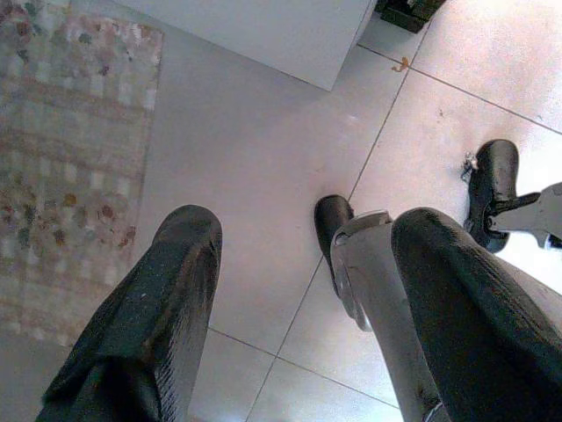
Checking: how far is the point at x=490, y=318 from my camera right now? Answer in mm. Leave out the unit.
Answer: 61
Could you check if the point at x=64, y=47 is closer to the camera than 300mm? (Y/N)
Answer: N
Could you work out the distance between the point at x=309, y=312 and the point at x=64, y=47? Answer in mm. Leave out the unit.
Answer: 641
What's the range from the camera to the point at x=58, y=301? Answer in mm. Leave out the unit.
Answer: 692
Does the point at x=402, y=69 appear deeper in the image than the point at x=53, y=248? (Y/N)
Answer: N
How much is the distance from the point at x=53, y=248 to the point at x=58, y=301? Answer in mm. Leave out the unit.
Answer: 106
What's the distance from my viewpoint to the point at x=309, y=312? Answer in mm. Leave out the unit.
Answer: 665
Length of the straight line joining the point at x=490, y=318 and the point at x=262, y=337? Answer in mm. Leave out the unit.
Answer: 659
